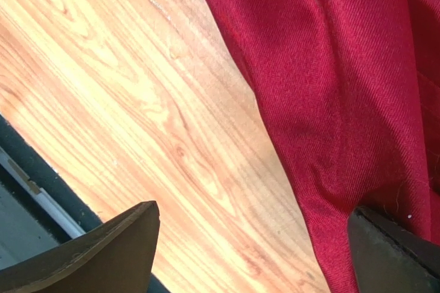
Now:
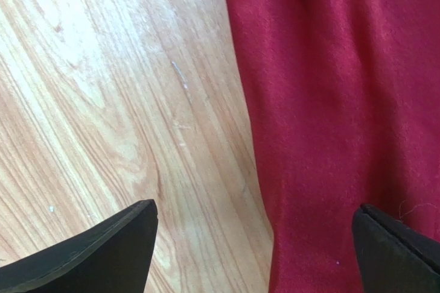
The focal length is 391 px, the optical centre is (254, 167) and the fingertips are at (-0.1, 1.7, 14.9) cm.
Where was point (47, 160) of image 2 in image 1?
[98, 122]
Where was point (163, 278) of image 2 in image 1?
[216, 203]
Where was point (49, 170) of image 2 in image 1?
[102, 130]
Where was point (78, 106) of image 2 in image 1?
[101, 70]
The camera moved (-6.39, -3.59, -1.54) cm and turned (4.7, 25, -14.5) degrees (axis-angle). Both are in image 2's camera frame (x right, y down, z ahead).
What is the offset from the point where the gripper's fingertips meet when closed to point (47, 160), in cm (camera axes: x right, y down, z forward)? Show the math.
Match in image 1: (98, 122)
Lens distortion: small
Without the rotation = (98, 122) rotated by (-4.7, -25, 14.5) degrees = (-134, 69)
Shift in x = -134 - 47 = -181 px
Pixels from centre = -134 - 254 = -388 px
Depth = (focal length * move right - pixels from centre * move ahead) / shift = (391 * (-6.39) - (-388) * (-1.54)) / (-181) = (-2498.49 - 597.52) / (-181) = -3096.01 / (-181) = 17.1 cm
Right of the camera = (x - centre x) * depth / focal length = (47 - 254) * 17.1 / 391 = -9.1 cm
Down from the camera = (y - centre y) * depth / focal length = (160 - 167) * 17.1 / 391 = -0.3 cm
From the fingertips = (right, down, depth) - fingertips = (-9.1, -0.3, 17.1) - (-0.1, 1.7, 14.9) = (-9.0, -2.0, 2.2) cm
Between the fingers? no
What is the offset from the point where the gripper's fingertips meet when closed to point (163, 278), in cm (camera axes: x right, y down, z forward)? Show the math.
Match in image 1: (216, 203)
Lens distortion: small
Without the rotation = (216, 203) rotated by (-4.7, -25, 14.5) degrees = (9, 207)
Shift in x = 9 - 163 = -154 px
Pixels from centre = 9 - 254 = -245 px
Depth = (focal length * move right - pixels from centre * move ahead) / shift = (391 * (-6.39) - (-245) * (-1.54)) / (-154) = (-2498.49 - 377.3) / (-154) = -2875.79 / (-154) = 18.7 cm
Right of the camera = (x - centre x) * depth / focal length = (163 - 254) * 18.7 / 391 = -4.4 cm
Down from the camera = (y - centre y) * depth / focal length = (278 - 167) * 18.7 / 391 = 5.3 cm
From the fingertips = (right, down, depth) - fingertips = (-4.4, 5.3, 18.7) - (-0.1, 1.7, 14.9) = (-4.3, 3.6, 3.8) cm
Between the fingers? no
